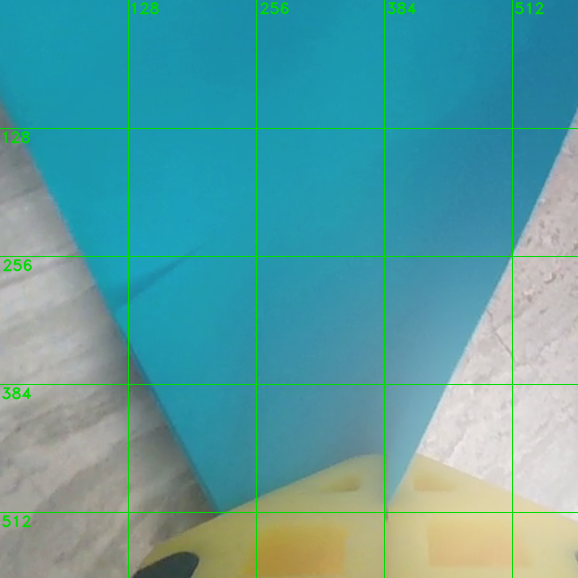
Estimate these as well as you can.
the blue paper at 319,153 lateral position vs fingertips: 0.8cm to the left
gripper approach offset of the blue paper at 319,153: 0.7cm
